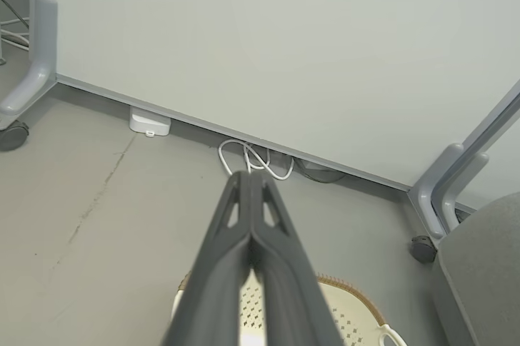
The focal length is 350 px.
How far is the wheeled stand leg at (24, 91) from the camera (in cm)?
68.6
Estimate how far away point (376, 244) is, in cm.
84.1
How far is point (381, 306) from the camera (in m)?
0.707
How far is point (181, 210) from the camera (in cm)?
70.4
